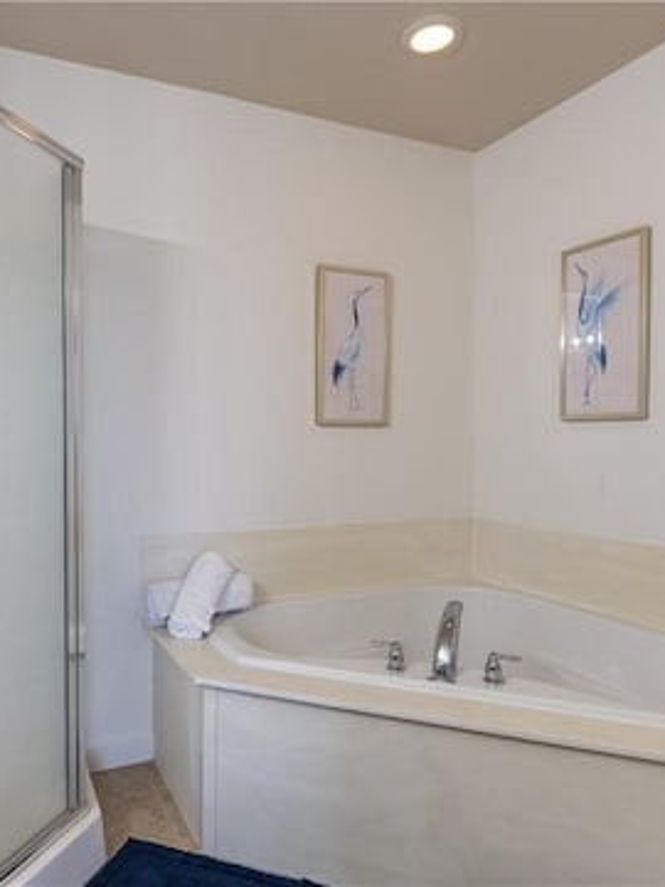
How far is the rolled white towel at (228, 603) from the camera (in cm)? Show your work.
Edge pixels: (146, 606), (254, 585)
Real span ≈ 37.9 cm
Span in the image = sqrt((254 - 146)^2 + (606 - 585)^2) = 110 px
Focal length ≈ 650 px
Distance from the camera = focal length * real span / span in the image = 650 * 37.9 / 110 = 224.0 cm
